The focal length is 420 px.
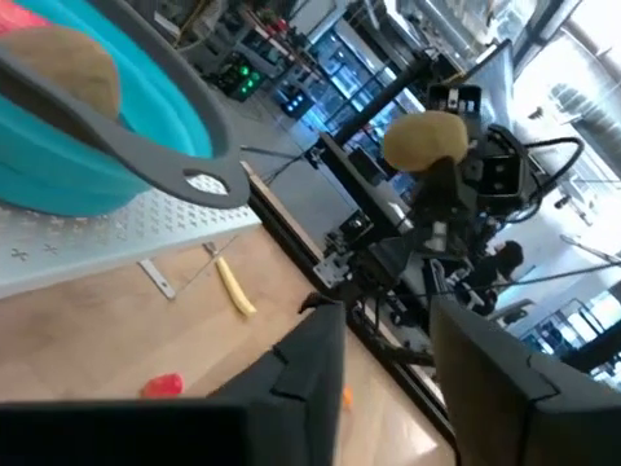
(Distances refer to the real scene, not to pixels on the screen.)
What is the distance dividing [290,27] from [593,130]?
3862mm

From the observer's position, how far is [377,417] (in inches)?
25.08

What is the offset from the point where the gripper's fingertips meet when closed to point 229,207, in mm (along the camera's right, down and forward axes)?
(-57, -32, 93)

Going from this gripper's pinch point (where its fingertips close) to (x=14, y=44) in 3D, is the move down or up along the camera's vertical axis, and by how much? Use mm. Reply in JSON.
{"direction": "up", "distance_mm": 98}

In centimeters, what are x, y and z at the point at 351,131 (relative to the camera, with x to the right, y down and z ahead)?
(13.7, -33.5, 138.2)

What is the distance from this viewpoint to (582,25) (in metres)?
3.611

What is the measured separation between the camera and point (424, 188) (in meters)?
0.378

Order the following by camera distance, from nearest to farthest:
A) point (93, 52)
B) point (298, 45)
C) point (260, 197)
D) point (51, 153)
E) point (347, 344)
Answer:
point (51, 153)
point (93, 52)
point (347, 344)
point (260, 197)
point (298, 45)

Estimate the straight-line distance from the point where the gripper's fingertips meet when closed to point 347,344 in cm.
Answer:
65.8

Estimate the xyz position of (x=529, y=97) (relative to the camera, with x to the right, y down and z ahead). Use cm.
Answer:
(232.9, -143.7, 425.4)

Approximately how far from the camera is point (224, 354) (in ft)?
1.574

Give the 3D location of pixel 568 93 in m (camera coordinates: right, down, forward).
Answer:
(2.620, -1.414, 4.026)

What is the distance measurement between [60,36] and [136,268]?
317mm

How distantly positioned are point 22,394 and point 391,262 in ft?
1.927

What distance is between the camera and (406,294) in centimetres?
115.7

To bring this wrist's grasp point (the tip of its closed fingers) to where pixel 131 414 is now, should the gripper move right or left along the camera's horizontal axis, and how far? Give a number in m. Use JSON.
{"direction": "left", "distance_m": 0.035}

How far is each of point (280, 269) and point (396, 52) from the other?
517.8 cm

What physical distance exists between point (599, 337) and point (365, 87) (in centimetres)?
509.1

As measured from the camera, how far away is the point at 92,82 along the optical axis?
195 millimetres

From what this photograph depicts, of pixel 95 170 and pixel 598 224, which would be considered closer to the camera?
pixel 95 170

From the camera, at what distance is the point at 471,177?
1.340 ft

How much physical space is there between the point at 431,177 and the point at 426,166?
0.017 metres

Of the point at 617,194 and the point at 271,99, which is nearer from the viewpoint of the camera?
the point at 617,194

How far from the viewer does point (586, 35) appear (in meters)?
3.686

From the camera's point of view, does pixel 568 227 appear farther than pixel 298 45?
No

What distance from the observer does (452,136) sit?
1.093 feet

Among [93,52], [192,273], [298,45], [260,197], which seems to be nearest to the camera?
[93,52]
